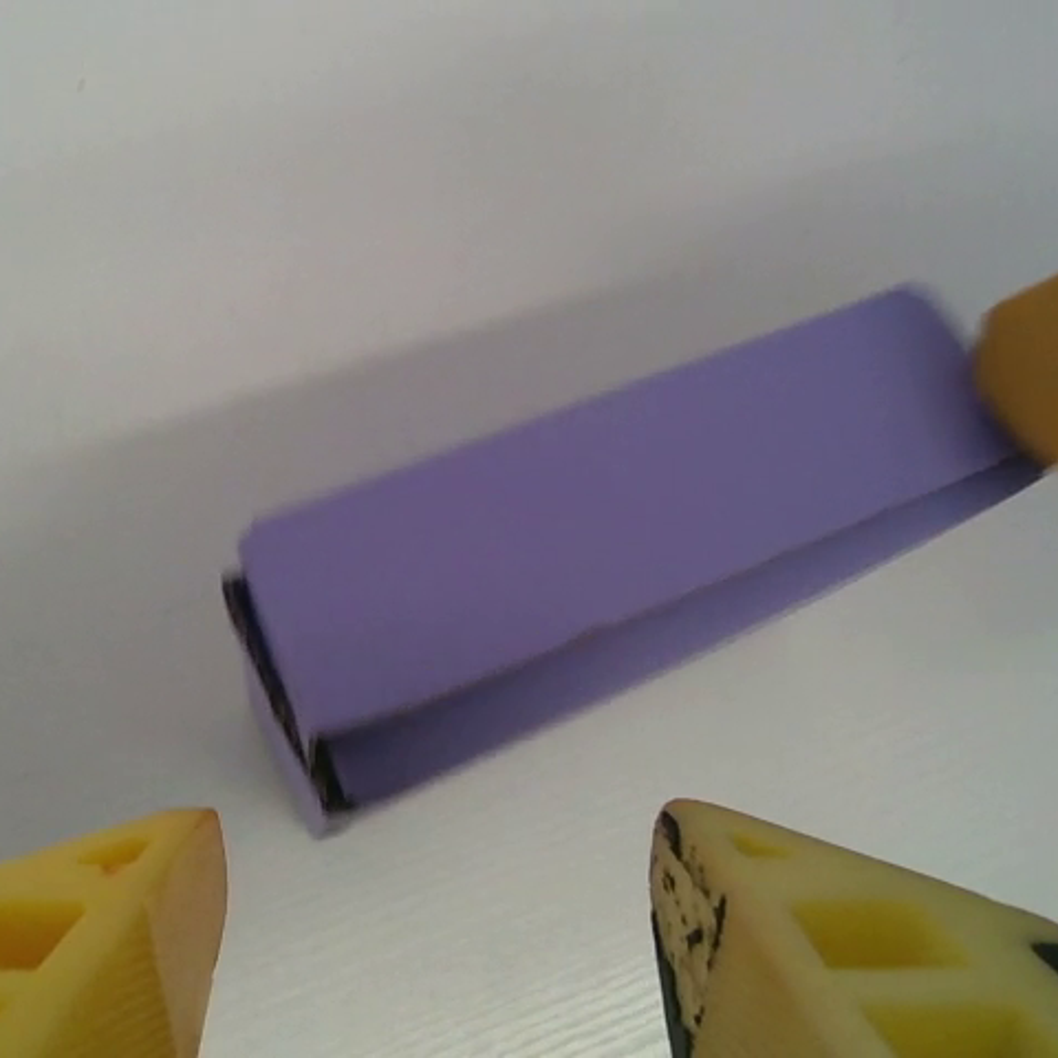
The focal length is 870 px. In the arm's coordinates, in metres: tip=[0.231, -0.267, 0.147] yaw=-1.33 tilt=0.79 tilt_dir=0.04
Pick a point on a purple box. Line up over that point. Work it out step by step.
Purple box: at (430, 611)
Spot straight below the gripper: (342, 824)
Gap right in the image ≈ 0.006 m
Gap up in the image ≈ 0.034 m
Image right, in the arm's axes = (cos(yaw), sin(yaw)) = (cos(-1.33), sin(-1.33)) = (0.238, -0.971)
Image up, in the arm's axes = (-sin(yaw), cos(yaw)) = (0.971, 0.238)
Move = gap right · image right + gap up · image up = 0.006 · (0.238, -0.971) + 0.034 · (0.971, 0.238) = (0.034, 0.002) m
Target = tip + move = (0.231, -0.267) + (0.034, 0.002) = (0.265, -0.265) m
Length of the move = √(0.034² + 0.002²) = 0.034 m
Lined up to begin with (within 0.02 m)? 0.034 ≥ 0.02, so no
